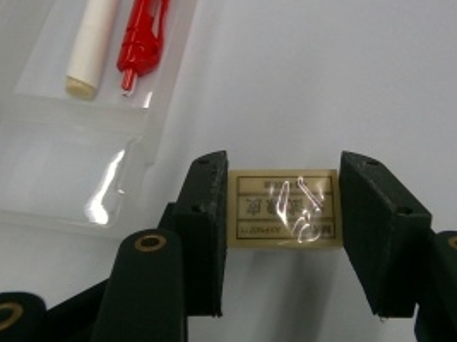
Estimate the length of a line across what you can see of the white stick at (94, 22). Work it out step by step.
Physical size ≈ 1.3 cm
Edge pixels: (81, 19), (112, 27)
Apparent size = √((112 - 81)² + (27 - 19)²) = 32 px
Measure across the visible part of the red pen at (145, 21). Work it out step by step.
Physical size ≈ 1.5 cm
Edge pixels: (130, 17), (165, 27)
Apparent size = √((165 - 130)² + (27 - 17)²) = 36 px
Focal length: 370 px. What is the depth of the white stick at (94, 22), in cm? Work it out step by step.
Distance = focal length × physical size / apparent size = 370 × 1.3 / 32 = 15.0 cm
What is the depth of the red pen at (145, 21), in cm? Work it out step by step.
Distance = focal length × physical size / apparent size = 370 × 1.5 / 36 = 15.4 cm
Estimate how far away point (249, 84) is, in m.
0.15
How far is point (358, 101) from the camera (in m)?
0.15
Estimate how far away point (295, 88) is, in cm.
15.3
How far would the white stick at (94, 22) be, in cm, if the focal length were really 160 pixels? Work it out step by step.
Distance = focal length × physical size / apparent size = 160 × 1.3 / 32 = 6.5 cm
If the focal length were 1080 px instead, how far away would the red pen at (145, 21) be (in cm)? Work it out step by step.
Distance = focal length × physical size / apparent size = 1080 × 1.5 / 36 = 45.0 cm
